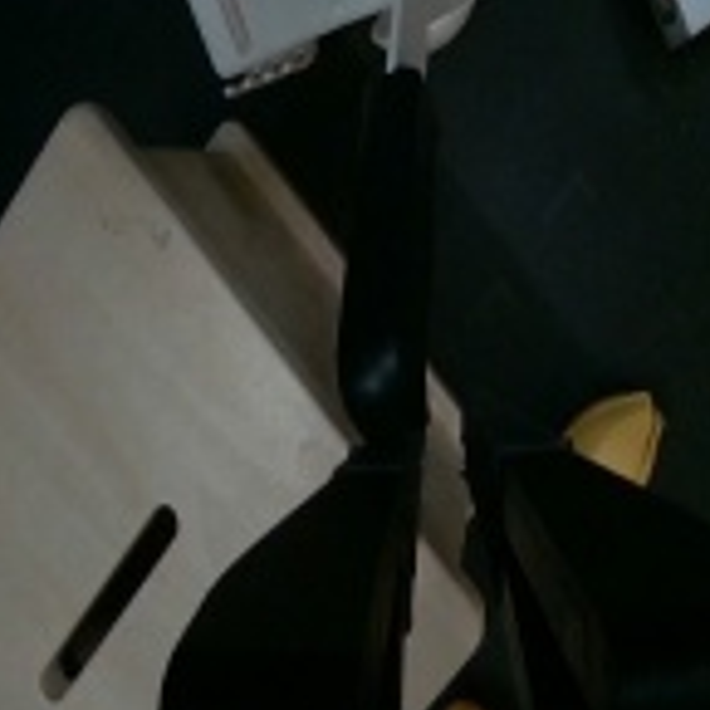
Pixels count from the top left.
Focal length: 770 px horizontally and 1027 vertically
Point (154, 482) lies at roughly 21 centimeters from the camera.
The holder at (71, 418) has a depth from the camera of 21 centimeters.
Point (531, 164) is farther from the camera than point (41, 663) by 6 centimeters.
The actual distance between the holder at (71, 418) and point (575, 237) is close to 18 centimeters.
The distance between the lens and point (178, 516) is 21 centimeters.
For point (26, 629) versus point (575, 237), the deeper object is point (575, 237).
